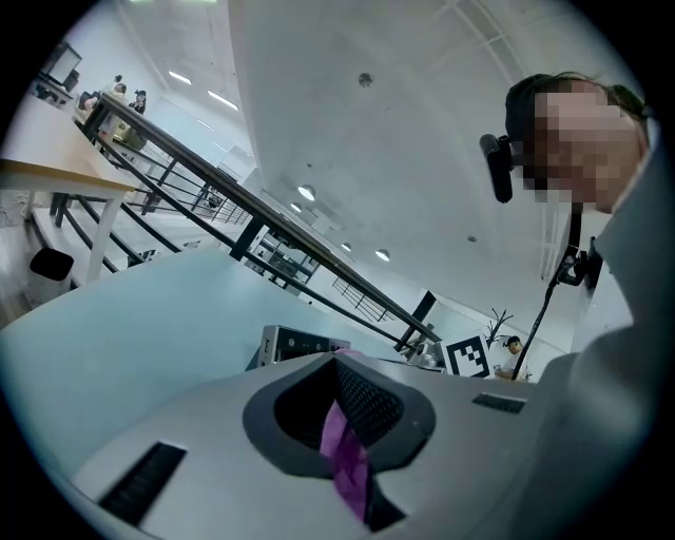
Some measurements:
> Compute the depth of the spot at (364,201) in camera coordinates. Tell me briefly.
Close to 4.08 m.
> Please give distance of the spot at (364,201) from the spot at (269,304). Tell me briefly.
Around 4.20 m.
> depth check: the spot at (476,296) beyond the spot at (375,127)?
yes
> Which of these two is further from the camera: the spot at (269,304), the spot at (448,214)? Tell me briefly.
That would be the spot at (448,214).
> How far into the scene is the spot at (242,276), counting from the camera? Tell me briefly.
I'd say 0.50 m.
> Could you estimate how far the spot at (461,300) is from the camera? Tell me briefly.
4.36 m.
